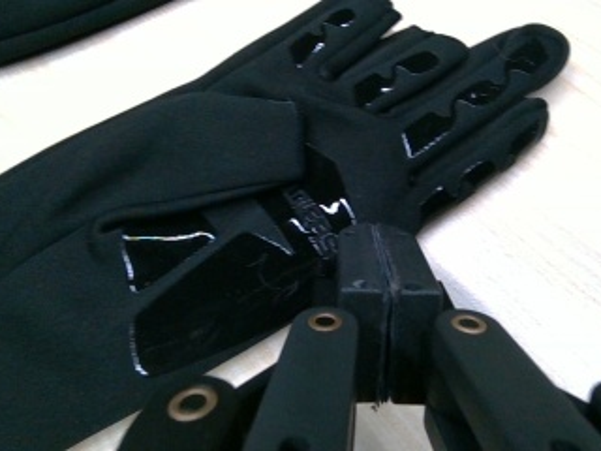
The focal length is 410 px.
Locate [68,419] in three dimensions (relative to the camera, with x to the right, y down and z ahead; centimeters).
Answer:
(-5.2, 4.4, 9.6)

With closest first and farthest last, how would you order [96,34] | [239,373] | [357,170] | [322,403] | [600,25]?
[322,403] → [239,373] → [357,170] → [600,25] → [96,34]

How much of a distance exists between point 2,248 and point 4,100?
9.5cm

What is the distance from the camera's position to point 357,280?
0.255 feet

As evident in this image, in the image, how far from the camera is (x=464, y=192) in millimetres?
127

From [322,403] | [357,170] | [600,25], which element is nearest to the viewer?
[322,403]

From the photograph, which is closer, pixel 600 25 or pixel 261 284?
pixel 261 284

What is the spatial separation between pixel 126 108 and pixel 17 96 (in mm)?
51

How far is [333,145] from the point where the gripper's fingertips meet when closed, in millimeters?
41

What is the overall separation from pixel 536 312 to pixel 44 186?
150 millimetres

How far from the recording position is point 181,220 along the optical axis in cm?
11.4

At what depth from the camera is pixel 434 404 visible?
0.070m

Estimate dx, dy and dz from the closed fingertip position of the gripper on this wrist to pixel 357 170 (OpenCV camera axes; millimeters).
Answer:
(0, -25, 12)

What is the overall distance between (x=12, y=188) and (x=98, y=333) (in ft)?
0.196

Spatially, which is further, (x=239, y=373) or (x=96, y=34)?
(x=96, y=34)

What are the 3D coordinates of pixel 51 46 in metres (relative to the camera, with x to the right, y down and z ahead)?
(-0.111, -0.080, 0.190)

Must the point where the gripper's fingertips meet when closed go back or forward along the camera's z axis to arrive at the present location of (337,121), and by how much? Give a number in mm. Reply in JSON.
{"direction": "forward", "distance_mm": 23}

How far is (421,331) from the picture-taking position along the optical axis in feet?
0.242

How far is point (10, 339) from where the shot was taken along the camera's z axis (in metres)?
0.103

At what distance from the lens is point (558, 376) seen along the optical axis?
107mm

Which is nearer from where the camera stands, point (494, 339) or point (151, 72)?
point (494, 339)

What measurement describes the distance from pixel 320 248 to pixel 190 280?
0.033 metres

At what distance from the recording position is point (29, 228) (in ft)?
0.379

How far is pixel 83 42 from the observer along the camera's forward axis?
0.617 ft

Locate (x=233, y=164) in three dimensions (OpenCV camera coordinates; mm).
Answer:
(-18, -17, 116)

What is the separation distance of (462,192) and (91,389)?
11.5 centimetres

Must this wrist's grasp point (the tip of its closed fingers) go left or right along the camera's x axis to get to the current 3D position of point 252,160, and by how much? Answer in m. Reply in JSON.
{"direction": "left", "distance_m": 0.031}
